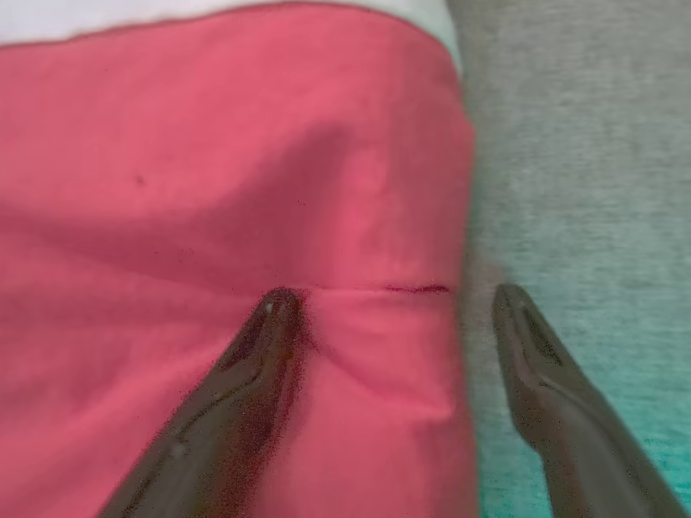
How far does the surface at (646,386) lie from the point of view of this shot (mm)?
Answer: 83 mm or so.
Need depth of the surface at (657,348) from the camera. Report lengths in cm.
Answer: Depth: 8.3 cm.
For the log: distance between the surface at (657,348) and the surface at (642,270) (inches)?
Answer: The distance is about 0.6 in.
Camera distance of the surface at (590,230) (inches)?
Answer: I'd estimate 3.6 in.
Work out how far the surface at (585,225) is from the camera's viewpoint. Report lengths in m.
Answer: Estimated at 0.091 m.
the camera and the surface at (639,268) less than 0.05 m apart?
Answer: No.
